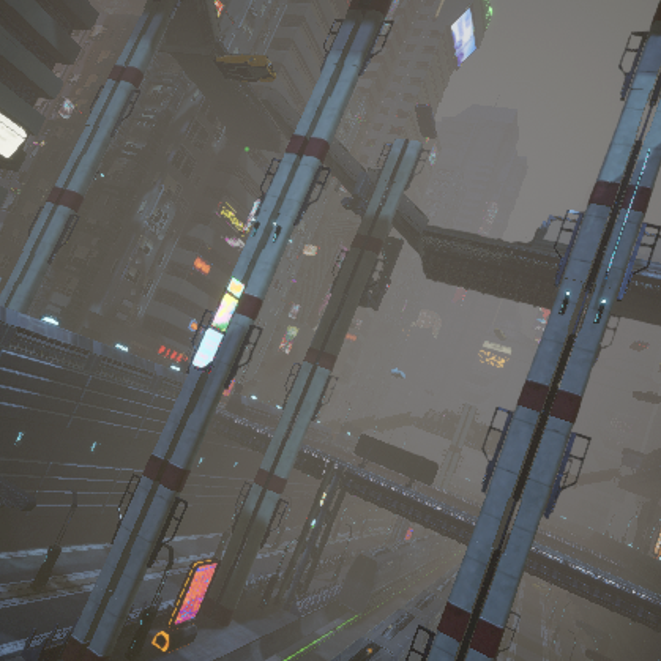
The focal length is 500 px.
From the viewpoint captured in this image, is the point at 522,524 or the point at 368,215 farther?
the point at 368,215

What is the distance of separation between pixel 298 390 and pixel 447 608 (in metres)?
19.5

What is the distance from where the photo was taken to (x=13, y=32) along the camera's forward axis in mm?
37940

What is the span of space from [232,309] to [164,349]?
33658 mm

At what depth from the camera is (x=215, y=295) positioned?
57.3m

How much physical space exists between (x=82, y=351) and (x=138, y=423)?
7599 millimetres

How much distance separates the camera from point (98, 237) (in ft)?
163

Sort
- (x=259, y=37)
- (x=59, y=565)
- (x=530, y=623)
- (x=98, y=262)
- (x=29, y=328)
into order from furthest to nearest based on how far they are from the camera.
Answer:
(x=530, y=623) → (x=259, y=37) → (x=98, y=262) → (x=59, y=565) → (x=29, y=328)

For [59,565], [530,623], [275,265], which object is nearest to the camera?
[275,265]

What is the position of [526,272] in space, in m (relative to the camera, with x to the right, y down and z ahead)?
(13.46, -3.88, 34.04)

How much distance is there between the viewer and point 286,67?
57.3 m

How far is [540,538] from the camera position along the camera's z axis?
58248 mm

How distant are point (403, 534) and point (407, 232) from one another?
44427mm

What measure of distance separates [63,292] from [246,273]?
32.0 metres

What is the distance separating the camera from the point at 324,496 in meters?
42.4

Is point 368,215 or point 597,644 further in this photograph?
point 597,644

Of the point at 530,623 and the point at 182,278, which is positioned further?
the point at 530,623

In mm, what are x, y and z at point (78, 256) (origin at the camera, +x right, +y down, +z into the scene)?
(-23393, -6668, 49857)

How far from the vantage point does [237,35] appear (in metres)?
52.4

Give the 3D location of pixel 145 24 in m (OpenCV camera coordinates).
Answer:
(-11.96, -19.94, 36.04)

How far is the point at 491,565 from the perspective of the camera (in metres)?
18.1

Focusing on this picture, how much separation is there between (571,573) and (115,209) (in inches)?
1931

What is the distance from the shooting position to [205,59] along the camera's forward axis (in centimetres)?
4350
